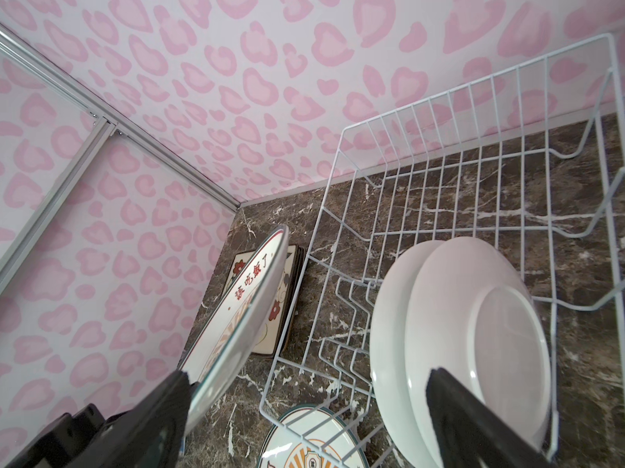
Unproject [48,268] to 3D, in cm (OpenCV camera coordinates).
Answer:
(-57.8, 7.2, 55.7)

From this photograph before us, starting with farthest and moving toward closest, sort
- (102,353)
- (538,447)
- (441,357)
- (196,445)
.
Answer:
(102,353), (196,445), (538,447), (441,357)

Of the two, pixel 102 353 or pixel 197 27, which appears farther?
pixel 102 353

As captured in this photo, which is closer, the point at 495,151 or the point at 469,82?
the point at 469,82

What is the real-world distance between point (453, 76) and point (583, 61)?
144 mm

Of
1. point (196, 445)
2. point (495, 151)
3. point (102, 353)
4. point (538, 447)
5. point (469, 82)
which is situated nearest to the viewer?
point (538, 447)

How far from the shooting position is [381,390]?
0.680ft

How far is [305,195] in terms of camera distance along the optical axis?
2.196ft

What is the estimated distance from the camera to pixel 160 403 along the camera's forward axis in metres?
0.077

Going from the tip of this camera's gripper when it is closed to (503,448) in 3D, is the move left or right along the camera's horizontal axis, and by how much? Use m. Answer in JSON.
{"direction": "right", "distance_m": 0.046}

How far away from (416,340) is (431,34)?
373 millimetres

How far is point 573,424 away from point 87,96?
972 millimetres

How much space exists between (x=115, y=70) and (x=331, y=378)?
0.710m

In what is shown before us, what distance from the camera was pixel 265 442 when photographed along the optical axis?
0.432 m

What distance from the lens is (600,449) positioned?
237mm

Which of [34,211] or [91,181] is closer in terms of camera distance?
[34,211]

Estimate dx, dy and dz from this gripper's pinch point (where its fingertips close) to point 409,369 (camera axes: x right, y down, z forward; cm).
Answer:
(7.5, 4.3, 10.0)

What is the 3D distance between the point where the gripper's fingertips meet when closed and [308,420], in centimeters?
35.6

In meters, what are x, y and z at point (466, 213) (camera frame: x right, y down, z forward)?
(0.233, -0.029, 0.401)

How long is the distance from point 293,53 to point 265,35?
0.160 feet

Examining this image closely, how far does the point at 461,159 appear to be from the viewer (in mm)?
446

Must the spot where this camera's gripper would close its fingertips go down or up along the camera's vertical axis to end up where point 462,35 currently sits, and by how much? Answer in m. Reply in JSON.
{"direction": "up", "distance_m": 0.295}

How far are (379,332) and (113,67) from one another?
27.59 inches

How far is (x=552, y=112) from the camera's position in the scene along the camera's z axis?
39.6cm

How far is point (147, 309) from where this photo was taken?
69.6cm

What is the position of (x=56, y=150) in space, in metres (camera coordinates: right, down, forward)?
(-0.576, -0.176, 0.575)

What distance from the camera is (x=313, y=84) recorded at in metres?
0.464
